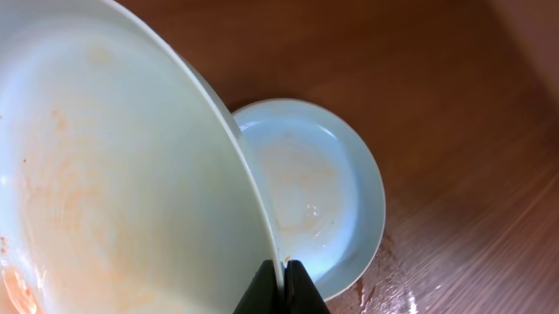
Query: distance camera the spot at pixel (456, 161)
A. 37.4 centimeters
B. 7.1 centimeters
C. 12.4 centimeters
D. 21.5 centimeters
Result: A. 37.4 centimeters
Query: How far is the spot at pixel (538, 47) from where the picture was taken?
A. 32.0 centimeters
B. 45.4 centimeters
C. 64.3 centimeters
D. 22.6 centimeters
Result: B. 45.4 centimeters
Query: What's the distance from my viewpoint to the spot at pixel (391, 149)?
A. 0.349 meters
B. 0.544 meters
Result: A. 0.349 meters
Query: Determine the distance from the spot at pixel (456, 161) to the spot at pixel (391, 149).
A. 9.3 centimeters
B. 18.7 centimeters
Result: A. 9.3 centimeters
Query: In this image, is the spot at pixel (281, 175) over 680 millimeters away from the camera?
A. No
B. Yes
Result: A. No
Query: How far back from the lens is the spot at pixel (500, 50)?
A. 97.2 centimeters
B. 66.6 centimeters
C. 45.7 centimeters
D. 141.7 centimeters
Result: C. 45.7 centimeters
